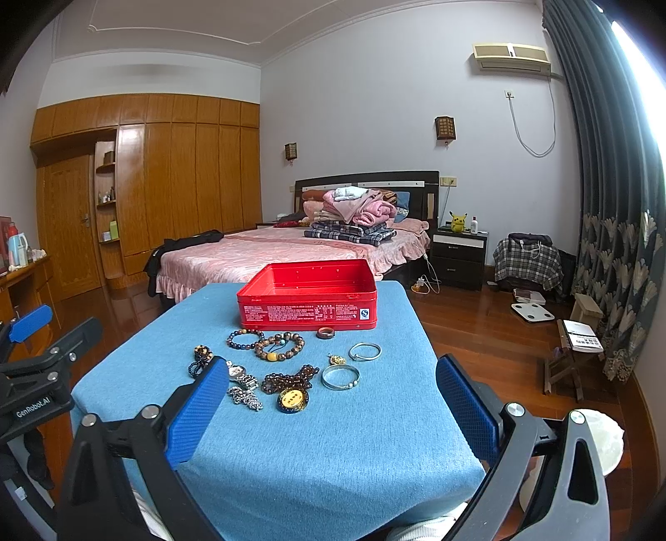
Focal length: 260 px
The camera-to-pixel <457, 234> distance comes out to 6.3 feet.
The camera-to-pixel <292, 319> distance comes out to 1.4 feet.
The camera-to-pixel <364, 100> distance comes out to 7.9 feet.
